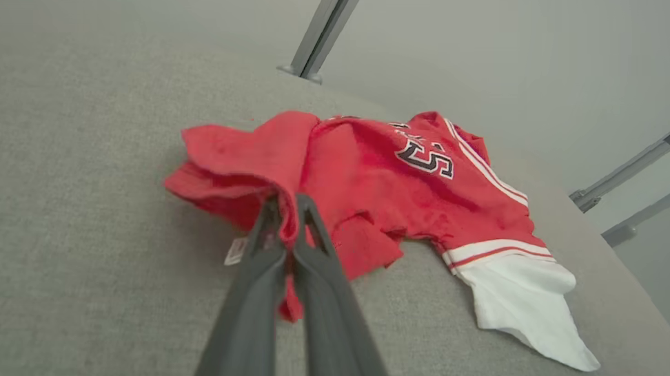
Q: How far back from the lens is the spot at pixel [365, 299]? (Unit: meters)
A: 0.222 m
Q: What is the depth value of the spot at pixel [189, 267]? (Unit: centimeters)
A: 17.6 cm
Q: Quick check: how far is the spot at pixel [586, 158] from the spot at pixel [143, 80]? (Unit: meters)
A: 1.230 m
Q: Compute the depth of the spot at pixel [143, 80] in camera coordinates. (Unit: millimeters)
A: 255 mm
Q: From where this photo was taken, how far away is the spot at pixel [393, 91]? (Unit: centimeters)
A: 78.7 cm
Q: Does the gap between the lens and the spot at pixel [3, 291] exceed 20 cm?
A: No
